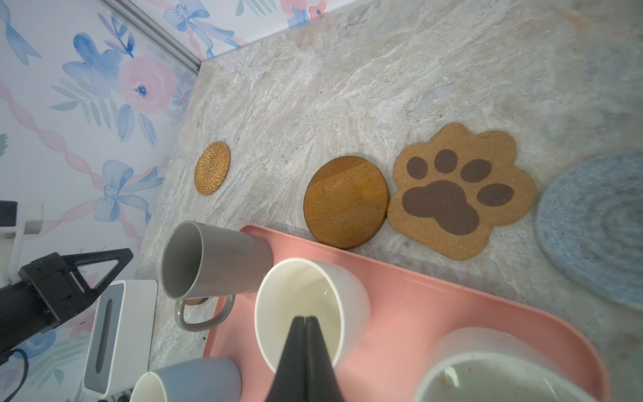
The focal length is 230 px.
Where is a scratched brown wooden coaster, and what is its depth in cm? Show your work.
Pixel: (347, 191)
Edges: (333, 246), (359, 157)
Span in pixels = √((359 - 333)² + (246 - 157)²) = 93 px
Physical span ≈ 10.7 cm
Distance = focal length · physical span / span in pixels = 230 · 10.7 / 93 = 26.5 cm
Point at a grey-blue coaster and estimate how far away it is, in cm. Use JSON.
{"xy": [568, 230], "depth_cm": 17.1}
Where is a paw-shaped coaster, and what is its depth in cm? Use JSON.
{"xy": [465, 191], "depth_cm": 21.3}
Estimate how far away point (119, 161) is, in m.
0.567
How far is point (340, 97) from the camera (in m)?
0.329
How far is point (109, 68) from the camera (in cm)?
53.1
